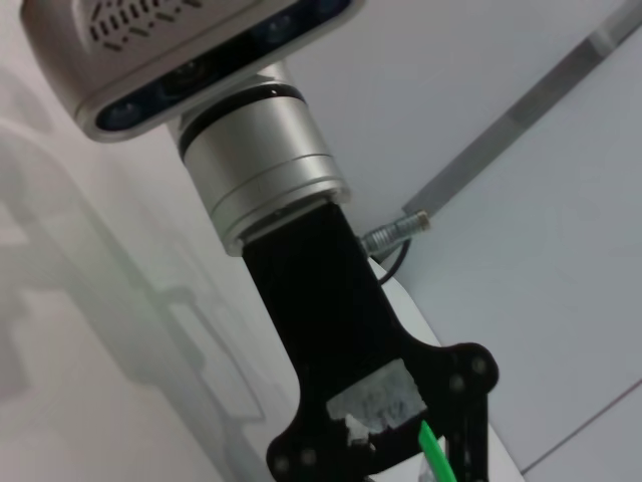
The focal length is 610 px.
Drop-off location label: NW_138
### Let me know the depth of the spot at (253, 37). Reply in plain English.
Relative to the camera, the spot at (253, 37) sits at a depth of 13.2 cm.

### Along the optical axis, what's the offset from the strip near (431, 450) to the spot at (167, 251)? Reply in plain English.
Measured from the camera, the spot at (167, 251) sits behind the strip near (431, 450) by 12.1 cm.

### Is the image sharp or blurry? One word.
Blurry

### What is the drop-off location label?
The drop-off location label is NW_138.

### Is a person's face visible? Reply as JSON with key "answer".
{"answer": "no"}

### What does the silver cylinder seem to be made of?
Silvery metal

